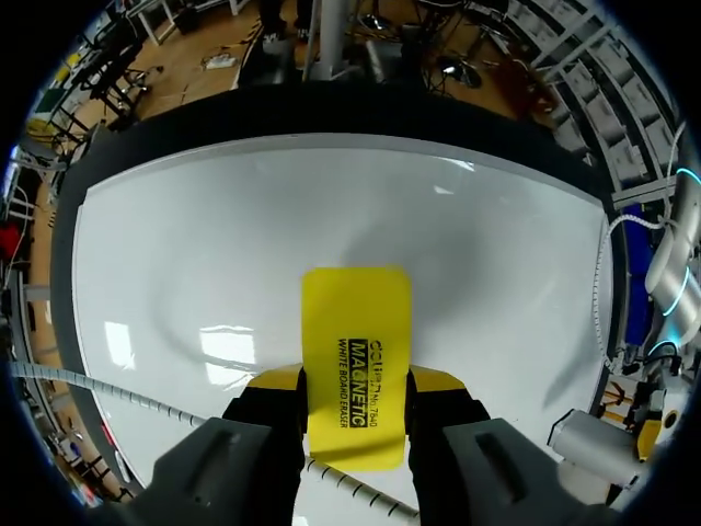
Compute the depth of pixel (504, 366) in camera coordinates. 185 mm.
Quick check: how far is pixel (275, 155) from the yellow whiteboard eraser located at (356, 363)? Around 166 mm, point to point.
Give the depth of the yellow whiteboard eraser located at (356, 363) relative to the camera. 100 mm.
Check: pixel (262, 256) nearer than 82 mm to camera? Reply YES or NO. NO.
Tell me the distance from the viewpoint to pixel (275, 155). It's roughly 166 mm from the lens.
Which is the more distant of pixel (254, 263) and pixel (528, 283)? Pixel (528, 283), by depth.
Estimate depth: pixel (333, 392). The camera is 98 mm from pixel (333, 392).
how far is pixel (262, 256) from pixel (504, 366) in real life About 247 mm.
